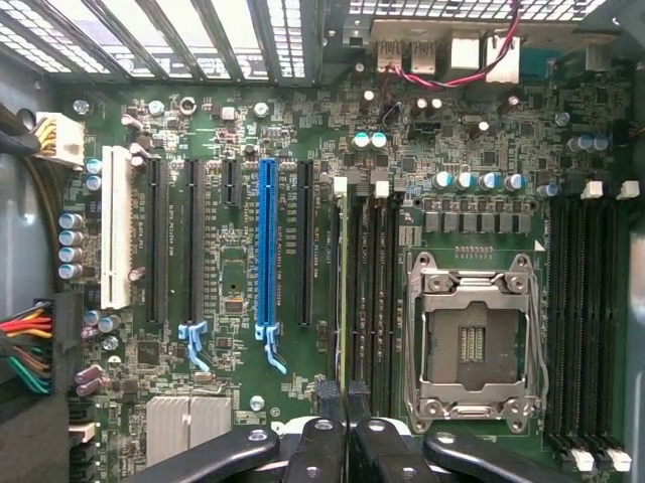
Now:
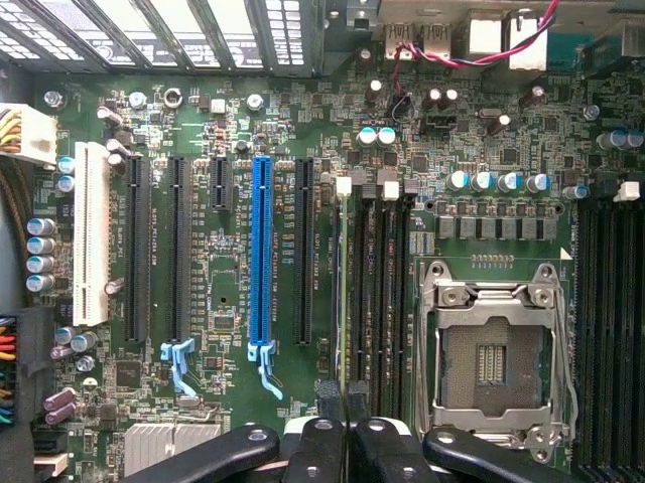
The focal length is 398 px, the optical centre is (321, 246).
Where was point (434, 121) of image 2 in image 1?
[421, 127]
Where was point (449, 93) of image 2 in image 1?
[434, 102]
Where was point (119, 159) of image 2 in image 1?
[141, 161]
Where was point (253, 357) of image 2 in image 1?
[260, 336]
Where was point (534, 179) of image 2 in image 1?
[510, 179]
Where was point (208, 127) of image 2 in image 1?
[219, 132]
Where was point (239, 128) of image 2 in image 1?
[247, 133]
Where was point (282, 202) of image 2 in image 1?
[285, 199]
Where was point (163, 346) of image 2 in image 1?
[180, 327]
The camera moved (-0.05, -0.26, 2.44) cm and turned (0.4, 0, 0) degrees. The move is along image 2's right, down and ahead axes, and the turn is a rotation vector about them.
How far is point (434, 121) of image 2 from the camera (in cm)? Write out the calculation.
In image 1: (421, 127)
Lens distortion: small
Without the rotation = (421, 127) rotated by (-0.4, 0, 0) degrees = (421, 130)
Parallax in x = 421 - 434 = -13 px
Pixels from centre = 421 - 321 = 100 px
Depth = (focal length * move right - pixels from centre * move ahead) / parallax = (398 * (-0.05) - 100 * 2.44) / (-13) = (-19.9 - 244) / (-13) = -263.9 / (-13) = 20.3 cm
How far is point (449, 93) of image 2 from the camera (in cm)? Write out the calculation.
In image 1: (434, 102)
Lens distortion: small
Without the rotation = (434, 102) rotated by (-0.4, 0, 0) degrees = (434, 105)
Parallax in x = 434 - 449 = -15 px
Pixels from centre = 434 - 321 = 113 px
Depth = (focal length * move right - pixels from centre * move ahead) / parallax = (398 * (-0.05) - 113 * 2.44) / (-15) = (-19.9 - 275.72) / (-15) = -295.62 / (-15) = 19.7 cm
